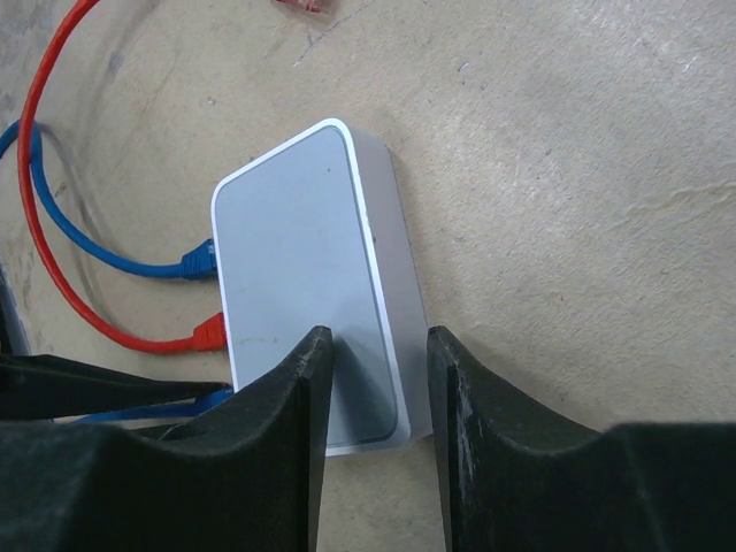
Operator: How far does pixel x=660, y=190 lie from the point of view of this shot (millimeters)? Just the number.
Robot: 123
Operator: Give me the range from the camera to pixel x=130, y=336. In millimeters, please. Just the number.
Robot: 260
Operator: Depth comparison between pixel x=546, y=110 and pixel x=368, y=481: which is farther?
Robot: pixel x=368, y=481
Operator: how far apart pixel x=130, y=336 and pixel x=276, y=452
In millimeters, please. Just the number.
Robot: 214
Operator: distance from camera to pixel x=79, y=255 (millimeters)? Just the number.
Robot: 298
Operator: Would pixel x=276, y=452 be more than 40 mm from the camera in this shot?
Robot: yes
Operator: Roughly how far is pixel x=79, y=255 from pixel x=229, y=428 in the actual scene (millimeters)? Just the number.
Robot: 263
Operator: How far does pixel x=368, y=481 sit from pixel x=660, y=190 (millimeters)? Just the number.
Robot: 126
